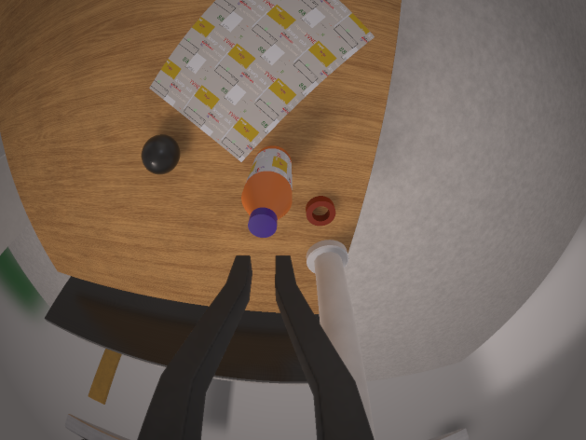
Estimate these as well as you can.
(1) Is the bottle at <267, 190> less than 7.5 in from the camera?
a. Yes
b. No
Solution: b.
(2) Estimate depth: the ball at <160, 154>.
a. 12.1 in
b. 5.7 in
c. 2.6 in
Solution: a.
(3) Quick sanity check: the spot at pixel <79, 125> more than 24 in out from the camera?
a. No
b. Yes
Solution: a.
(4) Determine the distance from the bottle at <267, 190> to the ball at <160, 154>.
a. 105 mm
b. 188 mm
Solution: b.
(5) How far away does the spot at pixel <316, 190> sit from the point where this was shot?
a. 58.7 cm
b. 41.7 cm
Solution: b.
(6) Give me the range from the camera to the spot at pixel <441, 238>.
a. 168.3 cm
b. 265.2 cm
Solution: a.
